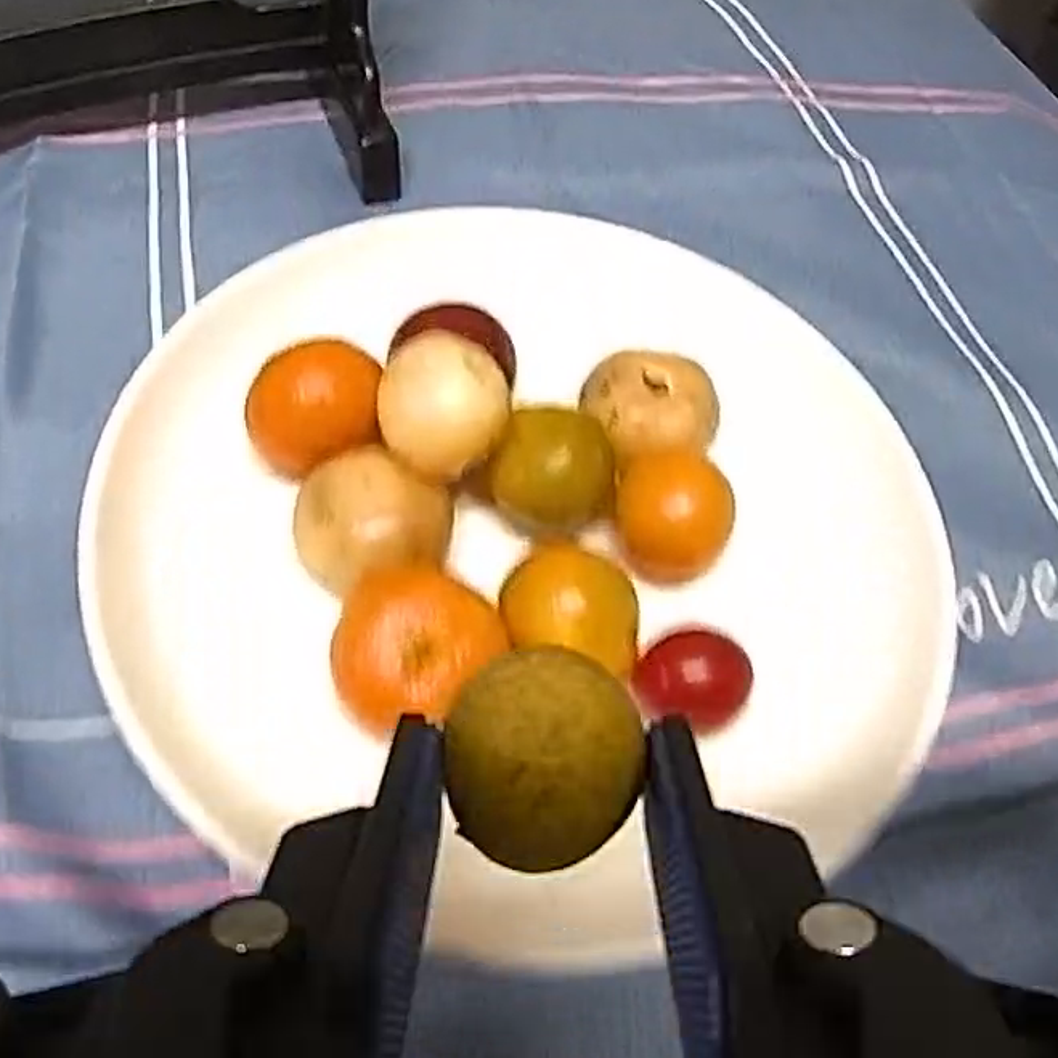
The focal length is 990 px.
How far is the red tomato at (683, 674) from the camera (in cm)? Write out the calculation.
True size ~ 3.2 cm
Edge pixels: (637, 660), (749, 694)
Size in pixels = sqrt((749 - 637)**2 + (694 - 660)**2) = 117 px
Distance = focal length * true size / size in pixels = 990 * 3.2 / 117 = 27.1 cm
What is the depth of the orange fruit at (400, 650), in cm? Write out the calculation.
True size ~ 4.2 cm
Edge pixels: (347, 709), (461, 583)
Size in pixels = sqrt((461 - 347)**2 + (709 - 583)**2) = 170 px
Distance = focal length * true size / size in pixels = 990 * 4.2 / 170 = 24.5 cm
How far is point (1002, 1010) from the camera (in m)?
0.070
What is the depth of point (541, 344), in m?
0.342
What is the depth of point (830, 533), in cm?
31.1
